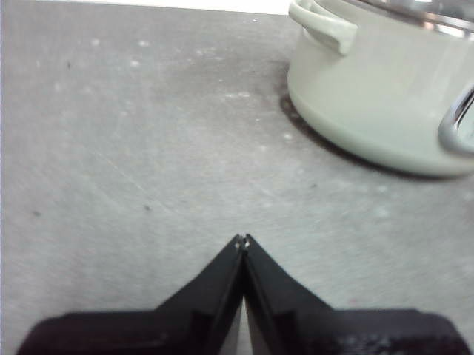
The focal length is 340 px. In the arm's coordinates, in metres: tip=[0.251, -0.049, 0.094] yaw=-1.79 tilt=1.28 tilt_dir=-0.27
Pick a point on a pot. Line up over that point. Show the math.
Pot: pixel (381, 74)
Where the gripper would land: (218, 348)
Error right in the picture ≈ 0.110 m
Error up in the picture ≈ 0.176 m
Picture right, in the arm's axes = (cos(yaw), sin(yaw)) = (cos(-1.79), sin(-1.79)) = (-0.217, -0.976)
Picture up, in the arm's axes = (-sin(yaw), cos(yaw)) = (0.976, -0.217)
Move = error right · picture right + error up · picture up = 0.110 · (-0.217, -0.976) + 0.176 · (0.976, -0.217) = (0.148, -0.146) m
Goal = tip + move = (0.251, -0.049) + (0.148, -0.146) = (0.399, -0.195) m
Distance to move = √(0.148² + (-0.146)²) = 0.208 m
Lined up before moving (within 0.02 m)? 0.208 ≥ 0.02, so no
